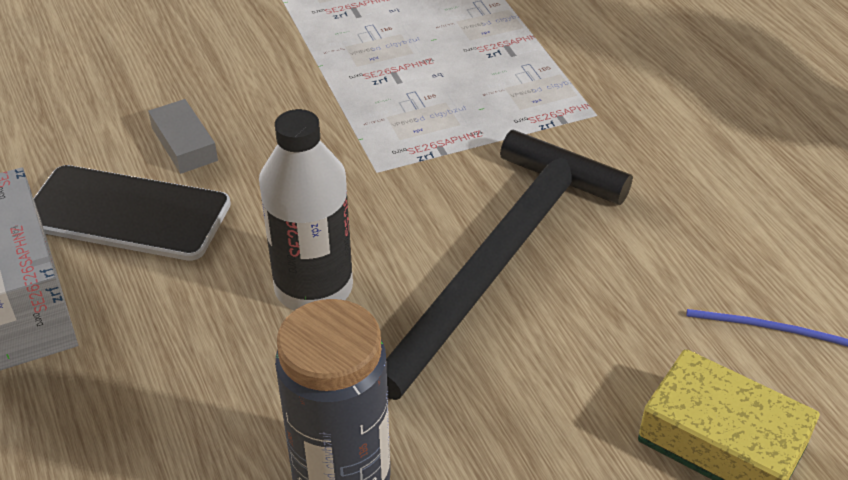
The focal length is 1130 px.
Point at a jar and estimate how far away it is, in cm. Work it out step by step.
Pixel: (334, 392)
Edge pixels: (279, 392), (386, 388)
Apparent span = √((386 - 279)² + (392 - 388)²) = 107 px
True span ≈ 6.2 cm
Depth = focal length × true span / apparent span = 1130 × 6.2 / 107 = 65.5 cm
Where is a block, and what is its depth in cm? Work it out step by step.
Pixel: (183, 136)
Edge pixels: (164, 147), (201, 124)
Apparent span = √((201 - 164)² + (147 - 124)²) = 44 px
True span ≈ 3.8 cm
Depth = focal length × true span / apparent span = 1130 × 3.8 / 44 = 97.6 cm
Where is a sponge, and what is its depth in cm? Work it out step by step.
Pixel: (725, 423)
Edge pixels: (654, 392), (798, 461)
Apparent span = √((798 - 654)² + (461 - 392)²) = 160 px
True span ≈ 9.9 cm
Depth = focal length × true span / apparent span = 1130 × 9.9 / 160 = 69.9 cm
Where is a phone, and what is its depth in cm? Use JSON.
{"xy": [130, 212], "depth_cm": 91.7}
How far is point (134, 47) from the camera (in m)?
1.092
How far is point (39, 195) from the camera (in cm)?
93.1
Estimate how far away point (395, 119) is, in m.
1.013
